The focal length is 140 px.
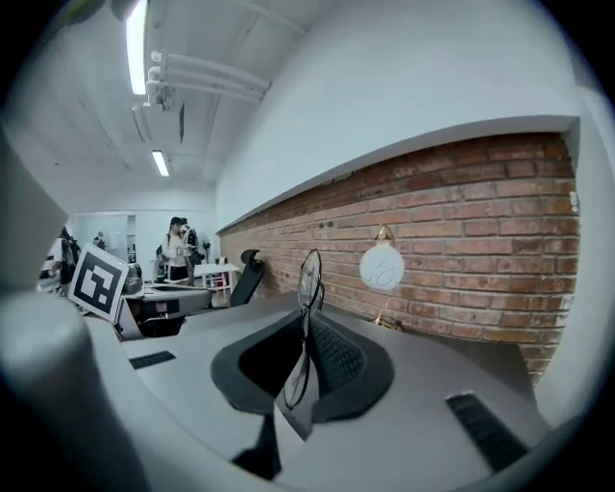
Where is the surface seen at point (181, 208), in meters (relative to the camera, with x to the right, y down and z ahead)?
(-3.688, -1.032, 3.362)

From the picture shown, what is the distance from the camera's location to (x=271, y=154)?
1018mm

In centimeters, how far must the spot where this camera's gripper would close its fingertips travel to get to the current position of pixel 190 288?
20.0

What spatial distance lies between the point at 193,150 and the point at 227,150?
816 mm

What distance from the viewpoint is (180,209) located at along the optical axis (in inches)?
131.60

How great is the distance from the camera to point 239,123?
1919 mm

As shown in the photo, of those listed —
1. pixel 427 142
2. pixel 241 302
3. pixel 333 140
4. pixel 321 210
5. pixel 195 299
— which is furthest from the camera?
pixel 241 302

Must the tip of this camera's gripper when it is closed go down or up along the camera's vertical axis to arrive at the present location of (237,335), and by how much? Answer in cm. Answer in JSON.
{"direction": "down", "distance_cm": 31.5}

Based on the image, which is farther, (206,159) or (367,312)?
(206,159)

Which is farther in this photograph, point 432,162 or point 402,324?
point 402,324

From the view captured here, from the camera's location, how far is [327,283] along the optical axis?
81.9cm

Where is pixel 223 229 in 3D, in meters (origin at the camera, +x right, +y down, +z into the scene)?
(-1.927, -0.328, 3.016)

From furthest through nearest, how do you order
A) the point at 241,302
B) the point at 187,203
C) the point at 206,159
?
the point at 187,203
the point at 206,159
the point at 241,302

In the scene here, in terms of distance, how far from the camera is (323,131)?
60.2 cm

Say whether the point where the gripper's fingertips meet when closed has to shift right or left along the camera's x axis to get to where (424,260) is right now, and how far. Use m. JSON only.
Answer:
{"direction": "right", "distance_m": 0.428}

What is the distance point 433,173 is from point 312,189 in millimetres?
646

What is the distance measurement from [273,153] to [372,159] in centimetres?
80.1

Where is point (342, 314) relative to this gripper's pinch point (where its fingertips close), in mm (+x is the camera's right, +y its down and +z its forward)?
(173, 294, 552)

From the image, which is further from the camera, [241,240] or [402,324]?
[241,240]

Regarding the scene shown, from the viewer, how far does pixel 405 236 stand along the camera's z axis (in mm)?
497

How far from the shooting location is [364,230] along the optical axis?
2.075 ft

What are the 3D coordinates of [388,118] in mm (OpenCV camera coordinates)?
(276, -431, 371)

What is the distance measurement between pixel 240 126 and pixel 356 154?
8.031 ft

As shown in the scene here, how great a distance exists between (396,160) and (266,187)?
908 mm

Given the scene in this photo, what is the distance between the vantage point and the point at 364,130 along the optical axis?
44.6 centimetres

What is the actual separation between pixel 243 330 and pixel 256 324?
66 millimetres

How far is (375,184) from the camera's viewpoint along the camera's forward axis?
577 mm
